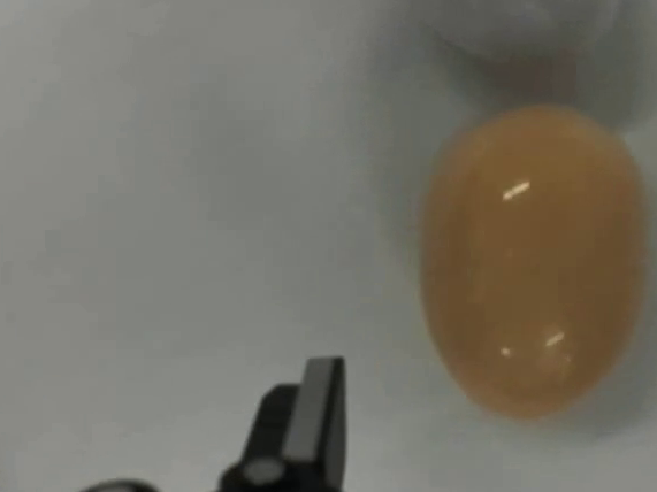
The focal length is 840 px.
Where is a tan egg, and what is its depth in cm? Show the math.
Pixel: (535, 198)
Endpoints: (533, 107), (533, 416)
Span in the image = 416 − 107 = 309 px
Actual span ≈ 6.1 cm
Depth = focal length × actual span / span in the image = 840 × 6.1 / 309 = 16.6 cm
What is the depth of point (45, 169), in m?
0.191
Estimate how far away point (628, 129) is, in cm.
19.0
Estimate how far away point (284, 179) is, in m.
0.192
